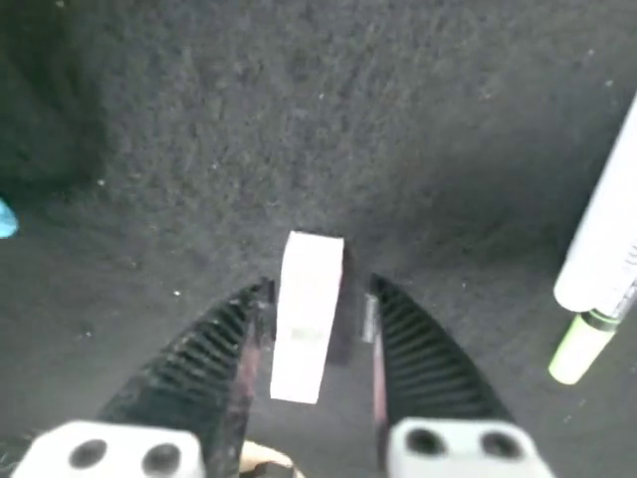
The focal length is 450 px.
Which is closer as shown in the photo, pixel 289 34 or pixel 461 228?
pixel 289 34

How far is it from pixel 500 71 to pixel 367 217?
47 mm

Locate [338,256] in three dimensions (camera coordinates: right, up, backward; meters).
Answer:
(0.007, -0.006, -0.122)

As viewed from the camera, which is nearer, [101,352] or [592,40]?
[592,40]

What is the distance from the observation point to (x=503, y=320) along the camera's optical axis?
0.14 meters

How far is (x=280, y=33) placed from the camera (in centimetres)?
9.9

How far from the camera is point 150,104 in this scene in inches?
4.37

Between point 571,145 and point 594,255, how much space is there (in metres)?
0.03

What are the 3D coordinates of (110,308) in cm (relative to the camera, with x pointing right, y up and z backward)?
(-6.9, -2.5, -15.5)

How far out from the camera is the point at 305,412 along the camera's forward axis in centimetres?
17.8

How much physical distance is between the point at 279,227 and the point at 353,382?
72mm

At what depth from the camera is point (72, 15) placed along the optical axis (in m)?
0.10

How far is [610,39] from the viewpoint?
0.09m

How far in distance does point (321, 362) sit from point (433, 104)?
78mm

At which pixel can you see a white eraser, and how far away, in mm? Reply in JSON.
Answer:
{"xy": [306, 315], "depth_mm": 122}

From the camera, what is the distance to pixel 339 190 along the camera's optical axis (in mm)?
120

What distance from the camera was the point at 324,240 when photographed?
12.7cm

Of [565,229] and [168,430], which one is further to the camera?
[565,229]
